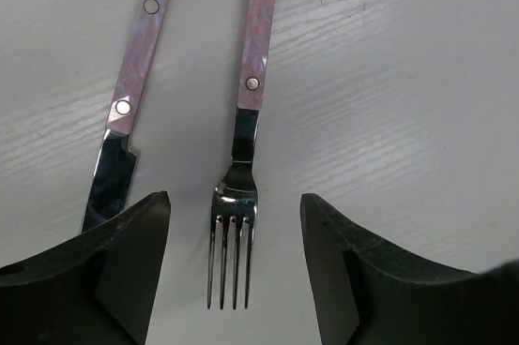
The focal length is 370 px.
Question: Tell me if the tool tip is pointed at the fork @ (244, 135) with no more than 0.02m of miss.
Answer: yes

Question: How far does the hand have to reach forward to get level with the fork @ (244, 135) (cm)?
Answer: approximately 4.2cm

